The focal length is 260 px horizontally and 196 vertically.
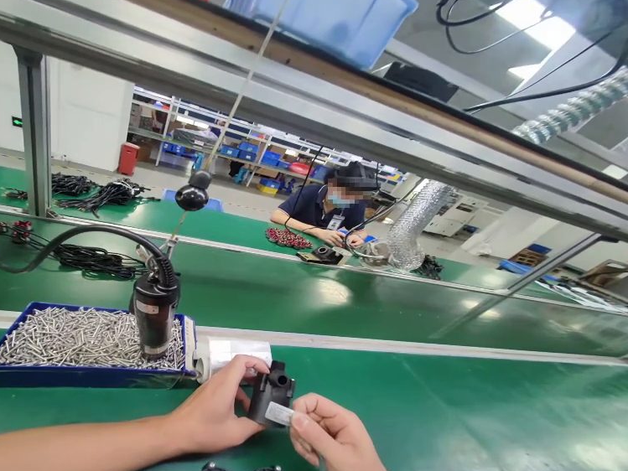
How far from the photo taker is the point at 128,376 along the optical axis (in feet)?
0.835

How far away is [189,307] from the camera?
21.22 inches

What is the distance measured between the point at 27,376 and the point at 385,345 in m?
0.685

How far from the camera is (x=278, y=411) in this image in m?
0.268

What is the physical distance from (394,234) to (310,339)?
577 millimetres

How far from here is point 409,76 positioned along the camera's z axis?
1.682 ft

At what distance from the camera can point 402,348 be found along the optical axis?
0.693 metres

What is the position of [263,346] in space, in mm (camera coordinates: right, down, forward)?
(-74, 227, 386)

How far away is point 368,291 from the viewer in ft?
3.338

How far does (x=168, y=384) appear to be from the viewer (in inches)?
11.48

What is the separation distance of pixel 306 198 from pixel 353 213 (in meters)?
0.346

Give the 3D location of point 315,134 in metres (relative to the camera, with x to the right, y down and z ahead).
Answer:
(-0.007, -0.314, 0.685)

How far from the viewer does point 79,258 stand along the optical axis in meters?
0.455

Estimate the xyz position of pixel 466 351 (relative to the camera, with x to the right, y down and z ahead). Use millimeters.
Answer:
(391, 419, 841)

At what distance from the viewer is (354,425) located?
0.955 ft

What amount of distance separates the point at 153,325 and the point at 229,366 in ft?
0.445

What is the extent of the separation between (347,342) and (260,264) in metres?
0.363
